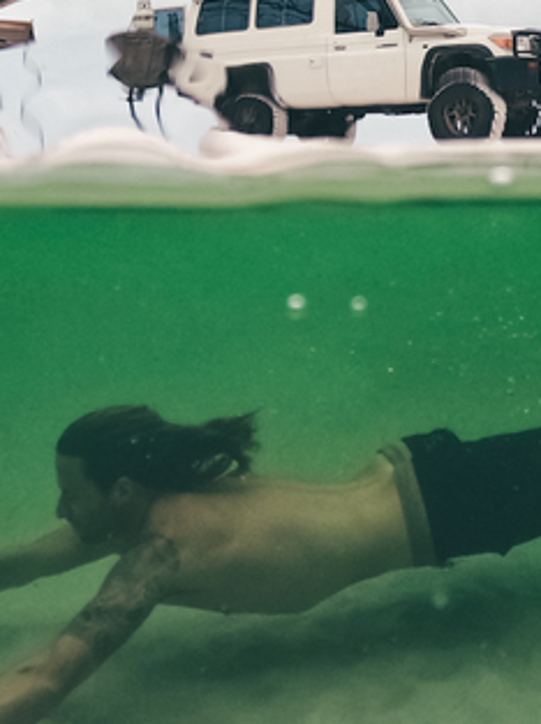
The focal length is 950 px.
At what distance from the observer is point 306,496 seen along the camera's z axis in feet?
18.1

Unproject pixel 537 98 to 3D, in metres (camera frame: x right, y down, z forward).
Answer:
(3.56, -3.50, 12.00)

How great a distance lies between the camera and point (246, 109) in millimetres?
14104

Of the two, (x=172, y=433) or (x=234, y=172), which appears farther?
(x=234, y=172)

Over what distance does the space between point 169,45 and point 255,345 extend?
9828 mm

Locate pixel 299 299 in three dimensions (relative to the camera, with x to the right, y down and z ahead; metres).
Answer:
(0.58, -1.24, 18.61)

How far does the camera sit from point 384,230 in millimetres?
12158

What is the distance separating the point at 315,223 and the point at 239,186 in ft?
6.77

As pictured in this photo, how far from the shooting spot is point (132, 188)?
10079 mm

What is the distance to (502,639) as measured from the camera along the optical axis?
6122 mm

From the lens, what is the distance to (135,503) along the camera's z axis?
527 centimetres

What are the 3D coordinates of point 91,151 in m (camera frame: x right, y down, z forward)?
(-1.67, -1.99, 9.00)

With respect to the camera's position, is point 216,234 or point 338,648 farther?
point 216,234

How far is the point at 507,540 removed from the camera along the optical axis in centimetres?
541

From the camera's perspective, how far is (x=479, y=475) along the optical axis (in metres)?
5.31

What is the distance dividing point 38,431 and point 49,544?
1910 cm

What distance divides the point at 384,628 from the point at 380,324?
15.3m

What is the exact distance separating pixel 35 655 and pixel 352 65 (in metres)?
10.2

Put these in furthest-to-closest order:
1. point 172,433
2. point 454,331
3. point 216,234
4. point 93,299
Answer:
point 454,331
point 93,299
point 216,234
point 172,433

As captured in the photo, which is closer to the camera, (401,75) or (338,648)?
(338,648)

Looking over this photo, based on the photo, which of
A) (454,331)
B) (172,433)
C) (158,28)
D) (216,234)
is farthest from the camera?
(454,331)

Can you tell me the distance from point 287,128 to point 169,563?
33.0 ft

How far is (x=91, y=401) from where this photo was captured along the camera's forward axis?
2457 cm
